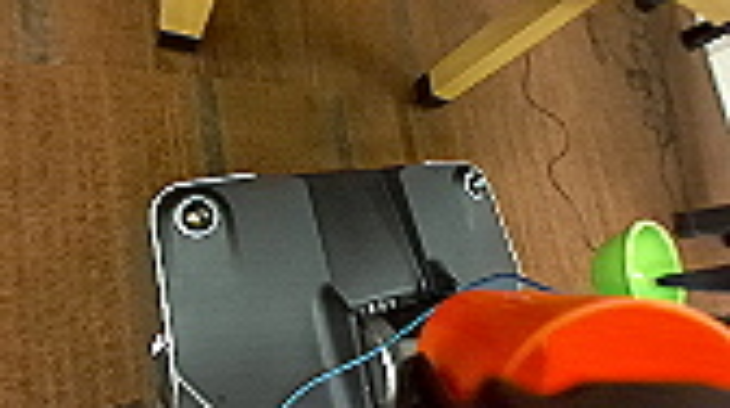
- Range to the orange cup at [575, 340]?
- 13.8 cm
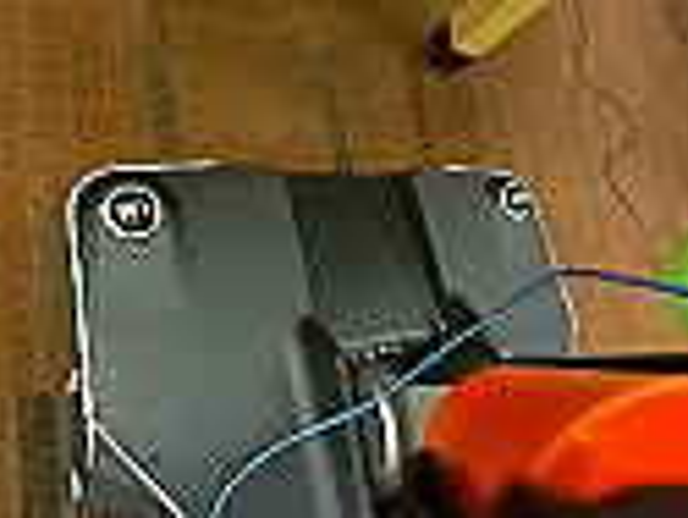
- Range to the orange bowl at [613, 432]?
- 14.3 cm
